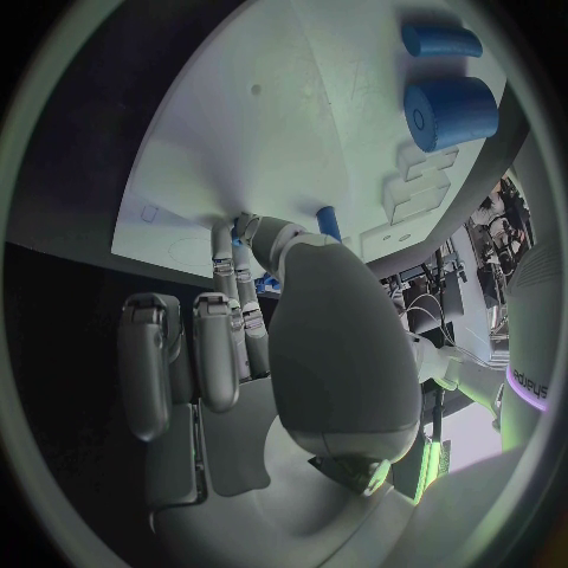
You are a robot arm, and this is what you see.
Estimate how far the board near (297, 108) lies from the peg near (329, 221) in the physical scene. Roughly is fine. 77 millimeters
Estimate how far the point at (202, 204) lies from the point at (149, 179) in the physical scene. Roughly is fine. 41 millimeters
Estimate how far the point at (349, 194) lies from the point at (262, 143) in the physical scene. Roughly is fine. 88 millimeters
